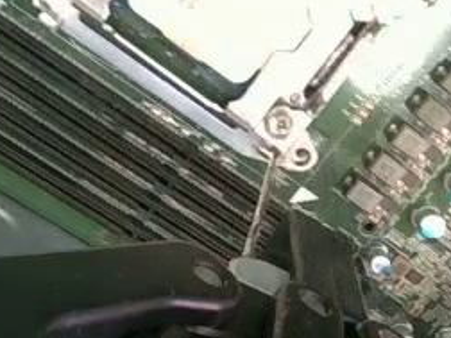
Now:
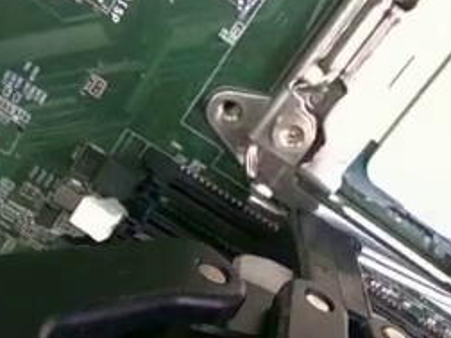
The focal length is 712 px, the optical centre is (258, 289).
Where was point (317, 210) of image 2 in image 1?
[93, 37]
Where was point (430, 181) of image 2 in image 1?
[180, 10]
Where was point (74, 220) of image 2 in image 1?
out of view
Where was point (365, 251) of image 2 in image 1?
[144, 80]
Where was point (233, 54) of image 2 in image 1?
out of view
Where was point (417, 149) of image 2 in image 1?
out of view
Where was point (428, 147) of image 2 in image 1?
out of view
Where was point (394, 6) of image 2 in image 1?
out of view
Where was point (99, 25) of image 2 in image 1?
out of view
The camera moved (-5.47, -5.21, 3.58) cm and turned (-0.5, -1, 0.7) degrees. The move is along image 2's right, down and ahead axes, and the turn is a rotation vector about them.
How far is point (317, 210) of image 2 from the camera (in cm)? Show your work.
In image 1: (93, 37)
Lens distortion: small
Corrected for the turn = (93, 37) rotated by (0.5, 1, -0.7) degrees = (102, 33)
Parallax in x = 102 - 317 = -215 px
Pixels from centre = 102 - 258 = -156 px
Depth = (focal length · move right - pixels from centre · move ahead) / parallax = (712 · (-5.47) - (-156) · 3.58) / (-215) = (-3894.64 - (-558.48)) / (-215) = -3336.16 / (-215) = 15.5 cm
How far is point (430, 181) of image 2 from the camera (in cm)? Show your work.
In image 1: (180, 10)
Lens distortion: small
Corrected for the turn = (180, 10) rotated by (0.5, 1, -0.7) degrees = (189, 4)
Parallax in x = 189 - 430 = -241 px
Pixels from centre = 189 - 258 = -69 px
Depth = (focal length · move right - pixels from centre · move ahead) / parallax = (712 · (-5.47) - (-69) · 3.58) / (-241) = (-3894.64 - (-247.02)) / (-241) = -3647.62 / (-241) = 15.1 cm
